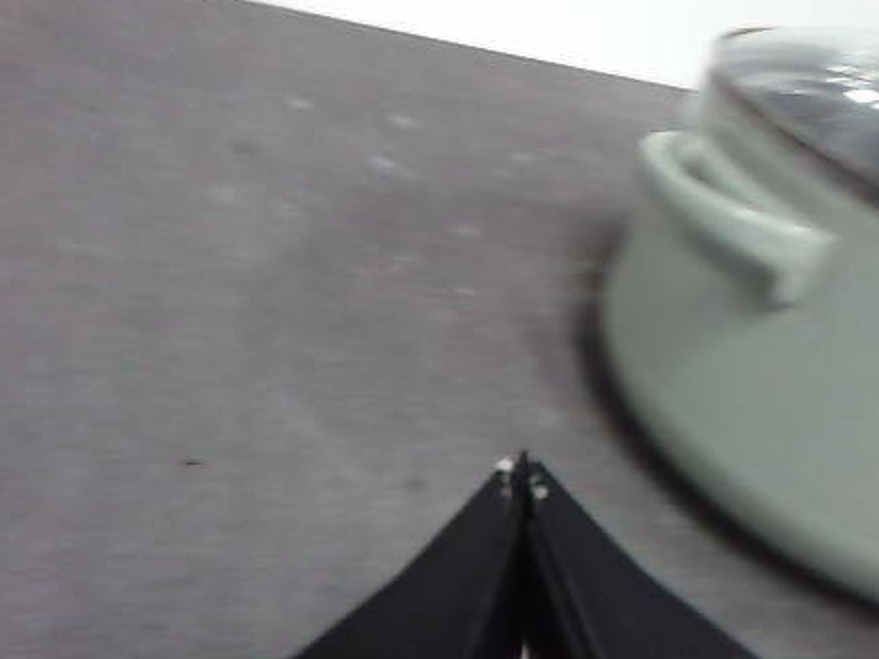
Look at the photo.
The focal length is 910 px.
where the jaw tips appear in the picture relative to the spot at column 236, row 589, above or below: Above
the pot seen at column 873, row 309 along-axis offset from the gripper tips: 13.2 cm
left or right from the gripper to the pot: Right
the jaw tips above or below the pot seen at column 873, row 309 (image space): Below
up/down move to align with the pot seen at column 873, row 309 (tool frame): 2.1 cm down
